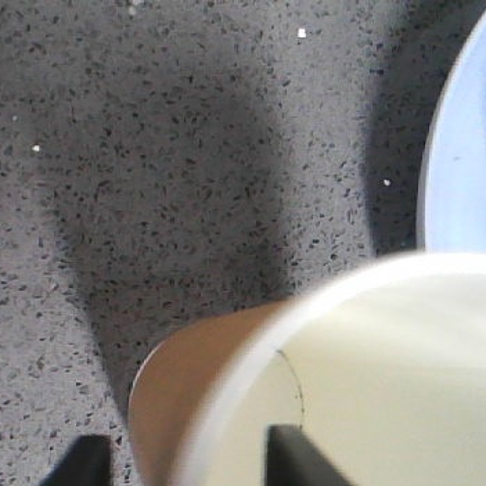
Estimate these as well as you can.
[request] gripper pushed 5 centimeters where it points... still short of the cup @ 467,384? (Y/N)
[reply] N.
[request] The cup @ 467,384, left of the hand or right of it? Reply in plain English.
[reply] In the photo, the cup @ 467,384 is found to the right of the gripper.
